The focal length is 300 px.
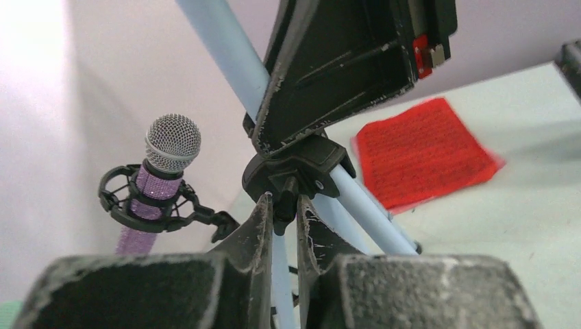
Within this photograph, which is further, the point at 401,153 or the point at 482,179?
the point at 401,153

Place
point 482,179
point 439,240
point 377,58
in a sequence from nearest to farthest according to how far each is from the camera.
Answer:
point 377,58 → point 439,240 → point 482,179

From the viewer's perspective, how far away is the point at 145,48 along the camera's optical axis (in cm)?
63.5

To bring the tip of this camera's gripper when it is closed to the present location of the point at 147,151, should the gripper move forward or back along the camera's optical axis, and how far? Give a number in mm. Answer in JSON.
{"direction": "forward", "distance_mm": 124}

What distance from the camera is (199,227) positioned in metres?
0.67

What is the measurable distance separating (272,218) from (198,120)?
0.67m

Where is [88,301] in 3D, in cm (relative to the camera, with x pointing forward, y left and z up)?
(3.1, 2.2, -1.4)

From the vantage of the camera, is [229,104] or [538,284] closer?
[538,284]

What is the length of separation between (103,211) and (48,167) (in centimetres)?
10.9

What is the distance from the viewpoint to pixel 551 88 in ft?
1.73

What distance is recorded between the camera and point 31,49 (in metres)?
0.47

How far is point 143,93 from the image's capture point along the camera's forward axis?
61.6 cm

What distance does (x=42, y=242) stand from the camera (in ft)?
1.44

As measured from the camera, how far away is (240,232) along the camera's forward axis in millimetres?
94

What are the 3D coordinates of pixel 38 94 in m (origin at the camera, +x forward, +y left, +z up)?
(0.467, 0.407, 0.114)

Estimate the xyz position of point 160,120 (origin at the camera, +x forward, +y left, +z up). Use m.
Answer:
(0.270, 0.121, 0.042)

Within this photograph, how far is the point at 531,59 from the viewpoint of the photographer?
0.63 metres

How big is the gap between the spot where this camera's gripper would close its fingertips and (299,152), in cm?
2.5

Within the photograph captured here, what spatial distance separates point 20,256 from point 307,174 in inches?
19.51

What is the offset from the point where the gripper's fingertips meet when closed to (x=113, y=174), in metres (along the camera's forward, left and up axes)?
(0.164, 0.190, 0.008)

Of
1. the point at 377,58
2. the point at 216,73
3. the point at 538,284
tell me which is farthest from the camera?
the point at 216,73

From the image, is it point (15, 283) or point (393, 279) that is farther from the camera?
point (15, 283)

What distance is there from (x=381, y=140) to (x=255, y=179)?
0.55m

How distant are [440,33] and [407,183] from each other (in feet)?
1.39

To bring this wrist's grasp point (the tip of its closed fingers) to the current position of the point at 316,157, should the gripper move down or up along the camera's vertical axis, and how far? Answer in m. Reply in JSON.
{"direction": "up", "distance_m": 0.022}

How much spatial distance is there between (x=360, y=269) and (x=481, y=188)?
492 mm

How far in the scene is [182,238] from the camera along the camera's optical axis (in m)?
0.63
